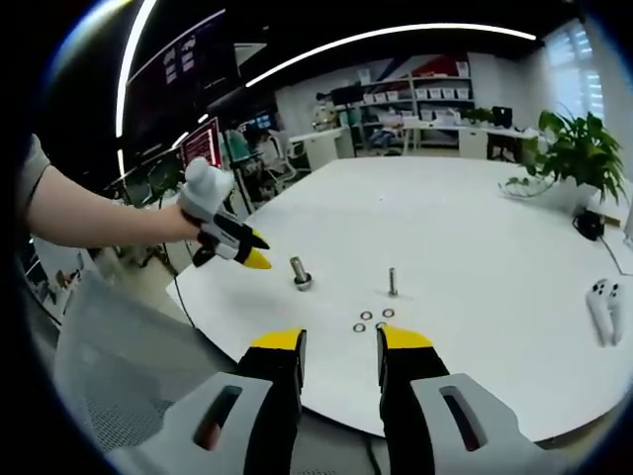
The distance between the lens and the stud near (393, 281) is 31.2 centimetres.
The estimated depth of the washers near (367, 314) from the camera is 31.3 centimetres.
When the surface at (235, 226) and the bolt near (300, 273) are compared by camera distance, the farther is the bolt near (300, 273).
